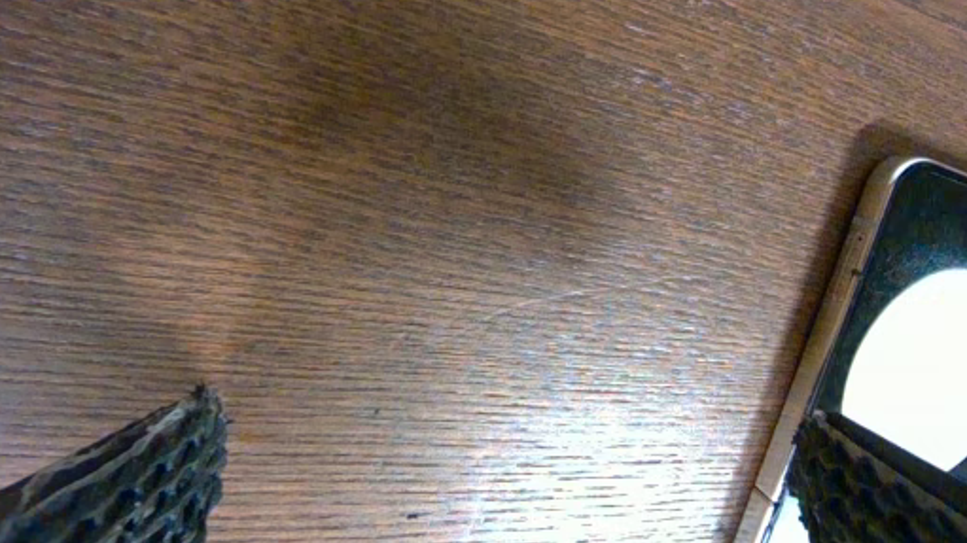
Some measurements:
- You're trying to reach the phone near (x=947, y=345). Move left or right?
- right
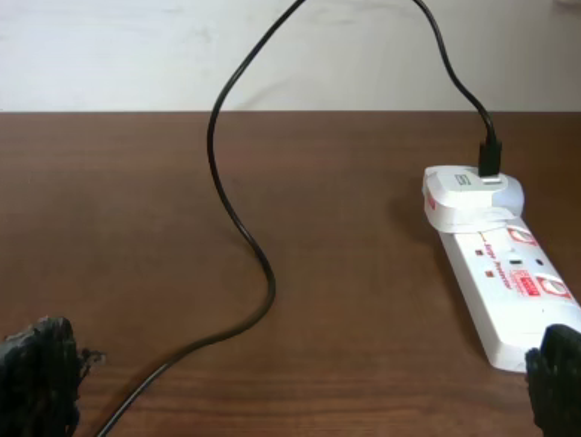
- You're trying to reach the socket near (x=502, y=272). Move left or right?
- right
